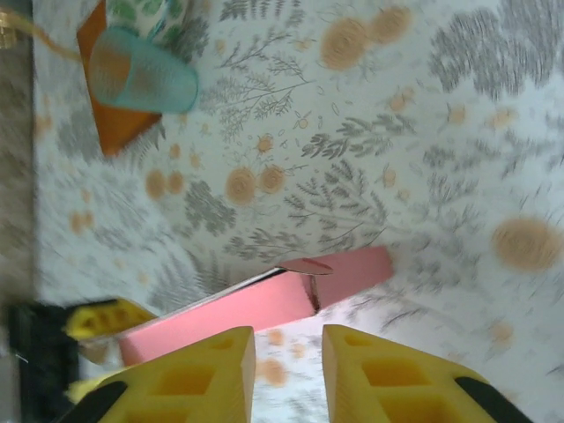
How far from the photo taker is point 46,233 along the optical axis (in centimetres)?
63.0

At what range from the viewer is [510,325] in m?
0.24

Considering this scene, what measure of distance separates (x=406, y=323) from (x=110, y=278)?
17.01 inches

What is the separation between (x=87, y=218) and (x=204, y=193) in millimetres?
267

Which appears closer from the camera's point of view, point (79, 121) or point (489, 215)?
point (489, 215)

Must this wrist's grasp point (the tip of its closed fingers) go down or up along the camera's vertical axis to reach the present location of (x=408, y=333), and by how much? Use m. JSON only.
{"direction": "down", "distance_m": 0.065}

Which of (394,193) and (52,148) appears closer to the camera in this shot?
(394,193)

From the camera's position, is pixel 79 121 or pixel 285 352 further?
pixel 79 121

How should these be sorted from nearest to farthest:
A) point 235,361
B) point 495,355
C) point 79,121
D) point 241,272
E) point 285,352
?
point 235,361, point 495,355, point 285,352, point 241,272, point 79,121

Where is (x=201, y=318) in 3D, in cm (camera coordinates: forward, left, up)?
(22.1, 5.4, -6.9)

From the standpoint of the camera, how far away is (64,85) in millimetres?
585

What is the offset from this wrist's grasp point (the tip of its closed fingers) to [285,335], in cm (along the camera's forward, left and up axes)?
(25.3, 0.0, -8.9)

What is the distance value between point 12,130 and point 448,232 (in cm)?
81.4

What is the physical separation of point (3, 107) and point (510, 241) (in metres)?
0.86

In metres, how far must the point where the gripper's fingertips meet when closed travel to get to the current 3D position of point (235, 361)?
0.03

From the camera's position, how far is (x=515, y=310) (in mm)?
241

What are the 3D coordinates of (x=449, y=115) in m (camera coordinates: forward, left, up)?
(0.263, -0.127, 0.073)

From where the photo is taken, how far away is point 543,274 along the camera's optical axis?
0.23 meters

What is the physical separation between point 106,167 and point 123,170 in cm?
4.6

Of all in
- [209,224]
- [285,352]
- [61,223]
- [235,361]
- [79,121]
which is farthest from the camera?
[61,223]

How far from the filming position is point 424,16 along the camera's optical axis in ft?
0.89

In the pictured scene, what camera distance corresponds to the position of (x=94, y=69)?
360mm

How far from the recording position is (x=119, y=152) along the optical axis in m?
0.50

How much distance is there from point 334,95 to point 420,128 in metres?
0.09

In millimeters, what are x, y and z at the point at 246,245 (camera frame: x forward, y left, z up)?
(373, 41, -37)

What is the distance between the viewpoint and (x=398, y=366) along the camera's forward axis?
0.07m

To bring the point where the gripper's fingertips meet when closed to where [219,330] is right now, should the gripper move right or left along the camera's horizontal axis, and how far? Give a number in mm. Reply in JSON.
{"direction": "left", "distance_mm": 42}
